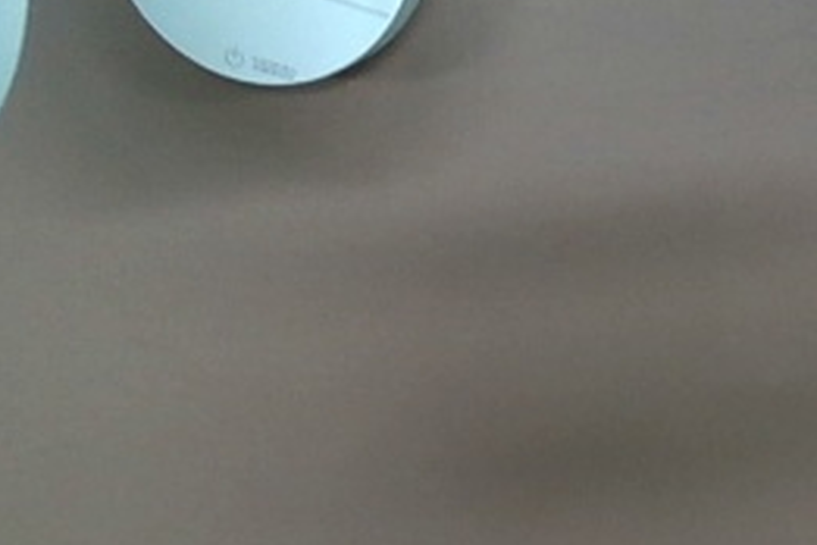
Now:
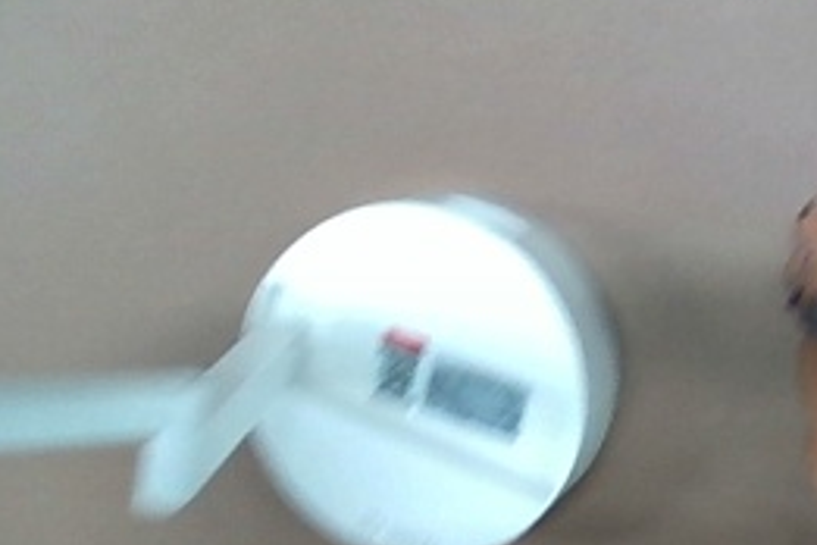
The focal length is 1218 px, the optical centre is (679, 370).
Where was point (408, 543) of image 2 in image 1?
[266, 69]
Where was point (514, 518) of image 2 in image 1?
[358, 43]
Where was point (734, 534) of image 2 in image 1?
[536, 60]
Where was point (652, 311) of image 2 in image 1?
out of view
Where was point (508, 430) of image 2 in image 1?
out of view
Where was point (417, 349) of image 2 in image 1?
out of view
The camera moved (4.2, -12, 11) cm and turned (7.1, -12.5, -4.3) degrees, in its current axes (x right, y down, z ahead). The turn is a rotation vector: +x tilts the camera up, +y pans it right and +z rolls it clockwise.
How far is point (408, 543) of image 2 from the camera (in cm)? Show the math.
Same point in image 1: (266, 69)
Lens distortion: small
Corrected for the turn = (266, 69) rotated by (-7.1, 12.5, 4.3) degrees = (568, 217)
Parallax in y = 217 - 543 = -326 px
Pixels from centre = 217 - 370 = -153 px
Depth = (focal length * move down - pixels from centre * move ahead) / parallax = (1218 * (-12) - (-153) * 11) / (-326) = (-14616 - (-1683)) / (-326) = -12933 / (-326) = 39.7 cm
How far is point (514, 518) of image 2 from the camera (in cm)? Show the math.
Same point in image 1: (358, 43)
Lens distortion: small
Corrected for the turn = (358, 43) rotated by (-7.1, 12.5, 4.3) degrees = (654, 196)
Parallax in y = 196 - 518 = -322 px
Pixels from centre = 196 - 370 = -174 px
Depth = (focal length * move down - pixels from centre * move ahead) / parallax = (1218 * (-12) - (-174) * 11) / (-322) = (-14616 - (-1914)) / (-322) = -12702 / (-322) = 39.4 cm
